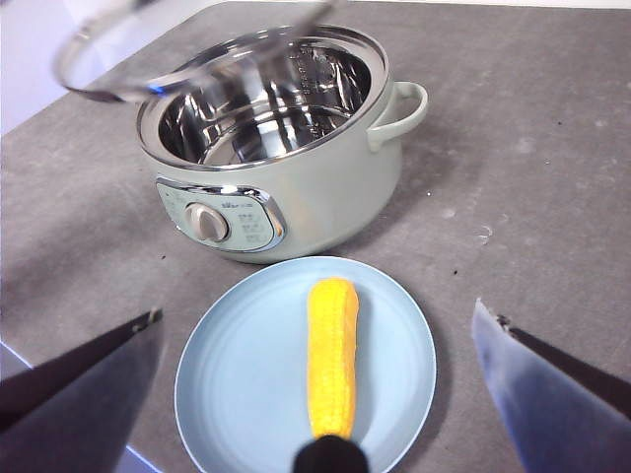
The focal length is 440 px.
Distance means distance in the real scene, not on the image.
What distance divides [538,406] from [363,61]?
0.377m

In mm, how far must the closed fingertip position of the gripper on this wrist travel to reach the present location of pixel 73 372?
67

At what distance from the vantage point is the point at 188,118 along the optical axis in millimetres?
451

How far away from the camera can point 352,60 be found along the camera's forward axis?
0.439 metres

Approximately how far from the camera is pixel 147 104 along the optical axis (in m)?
0.424

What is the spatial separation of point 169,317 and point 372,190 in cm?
22.3

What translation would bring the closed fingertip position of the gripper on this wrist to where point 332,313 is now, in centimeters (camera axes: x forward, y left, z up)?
(21.1, -0.7, -3.5)

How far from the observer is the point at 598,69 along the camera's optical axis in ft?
1.763

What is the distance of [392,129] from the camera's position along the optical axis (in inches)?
13.85

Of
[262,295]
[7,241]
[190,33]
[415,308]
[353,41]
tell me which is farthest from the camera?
[190,33]

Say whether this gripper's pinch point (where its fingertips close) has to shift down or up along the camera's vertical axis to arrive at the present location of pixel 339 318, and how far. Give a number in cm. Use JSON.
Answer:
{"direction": "down", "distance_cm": 3.9}

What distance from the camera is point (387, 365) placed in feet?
1.111

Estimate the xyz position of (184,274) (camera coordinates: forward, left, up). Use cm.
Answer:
(45.1, 14.0, -4.0)

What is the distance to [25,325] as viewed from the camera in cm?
44.5

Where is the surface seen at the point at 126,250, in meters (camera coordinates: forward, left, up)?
(0.491, 0.216, -0.017)

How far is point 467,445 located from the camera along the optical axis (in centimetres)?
29.7

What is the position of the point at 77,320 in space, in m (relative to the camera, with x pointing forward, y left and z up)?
(0.436, 0.240, -0.084)

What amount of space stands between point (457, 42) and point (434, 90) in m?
0.124

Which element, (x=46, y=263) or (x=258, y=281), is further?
(x=46, y=263)

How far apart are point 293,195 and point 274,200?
0.050ft

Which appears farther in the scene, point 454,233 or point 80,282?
point 80,282

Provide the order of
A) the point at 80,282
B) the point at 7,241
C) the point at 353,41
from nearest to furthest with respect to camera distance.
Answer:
1. the point at 353,41
2. the point at 80,282
3. the point at 7,241

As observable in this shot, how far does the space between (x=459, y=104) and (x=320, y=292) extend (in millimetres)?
324

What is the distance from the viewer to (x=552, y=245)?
1.268ft

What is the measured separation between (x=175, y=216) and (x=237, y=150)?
0.130 metres

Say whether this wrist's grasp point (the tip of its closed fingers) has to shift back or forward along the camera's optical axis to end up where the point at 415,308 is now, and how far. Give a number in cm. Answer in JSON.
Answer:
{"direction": "forward", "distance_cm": 21.5}

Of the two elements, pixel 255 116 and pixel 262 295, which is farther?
pixel 255 116
